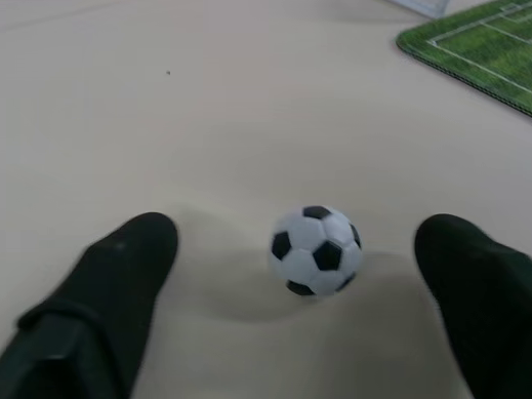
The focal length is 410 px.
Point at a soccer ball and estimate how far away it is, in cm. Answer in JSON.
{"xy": [317, 250], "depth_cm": 9.0}
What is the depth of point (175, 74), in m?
0.171
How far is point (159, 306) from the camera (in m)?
0.095
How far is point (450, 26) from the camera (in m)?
0.216
